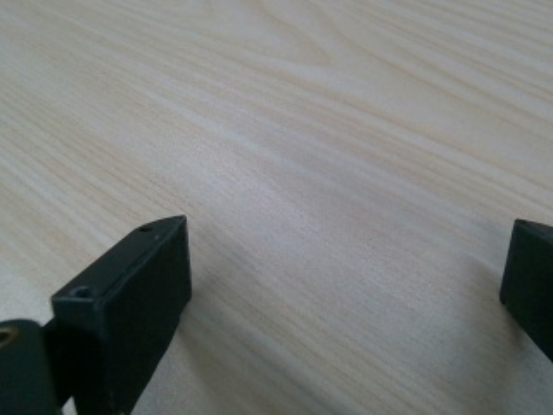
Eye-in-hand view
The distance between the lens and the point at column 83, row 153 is 13.2 centimeters.
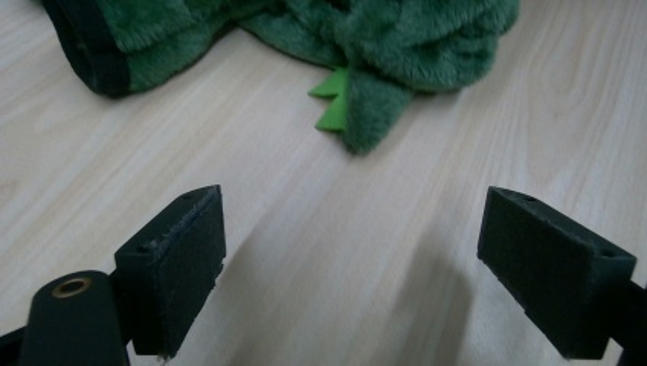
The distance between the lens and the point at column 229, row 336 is 9.9 centimeters.
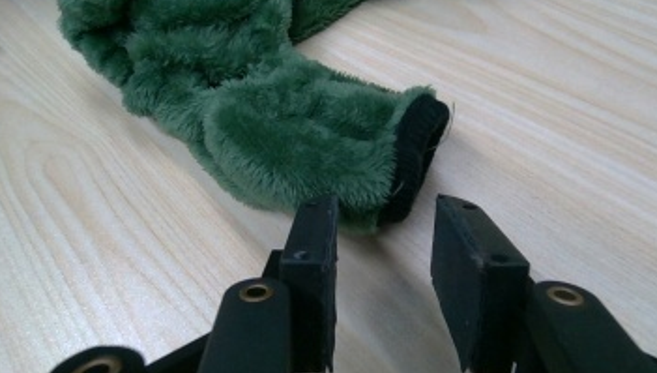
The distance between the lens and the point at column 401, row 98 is 12.1 centimeters.
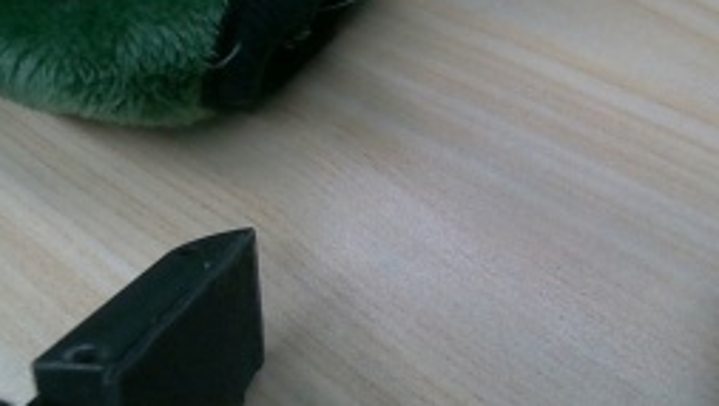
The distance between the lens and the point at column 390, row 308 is 10.7 centimeters.
